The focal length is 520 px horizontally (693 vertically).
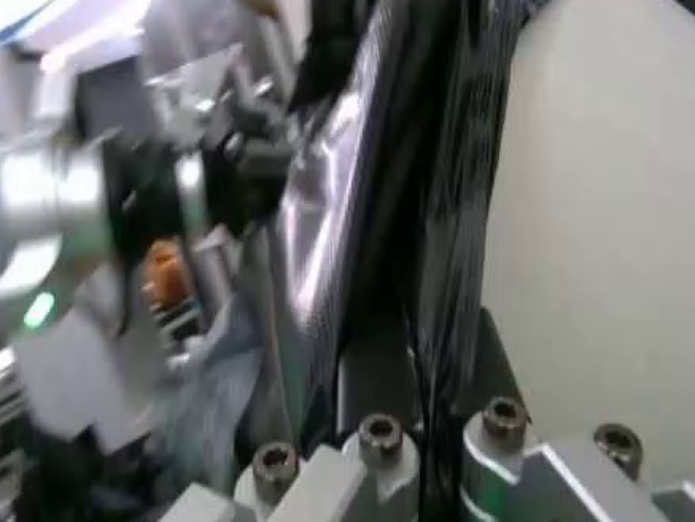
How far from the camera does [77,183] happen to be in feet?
1.086

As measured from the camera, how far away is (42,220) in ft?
1.066

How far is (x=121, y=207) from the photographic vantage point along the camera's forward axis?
1.118 feet

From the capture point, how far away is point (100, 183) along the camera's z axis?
335 mm

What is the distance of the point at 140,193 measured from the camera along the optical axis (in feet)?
1.139
